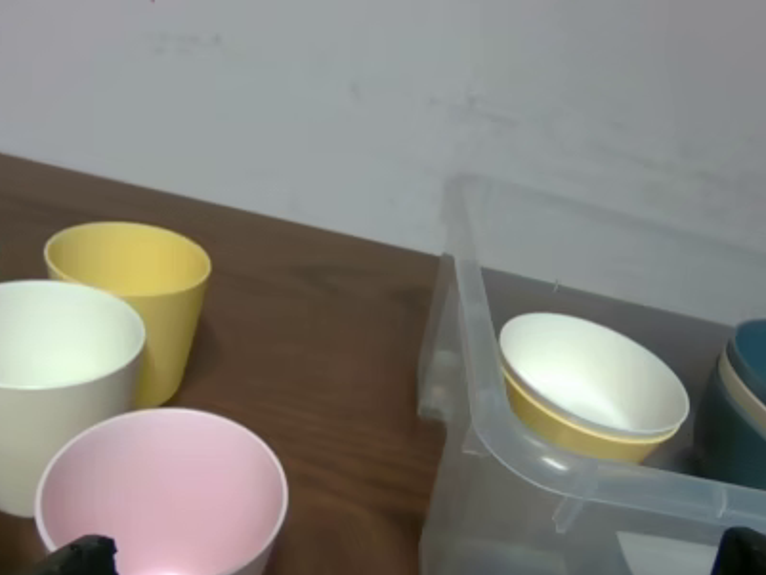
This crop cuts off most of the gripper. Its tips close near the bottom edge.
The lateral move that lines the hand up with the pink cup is 92 millimetres to the left.
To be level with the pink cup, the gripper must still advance 119 millimetres.
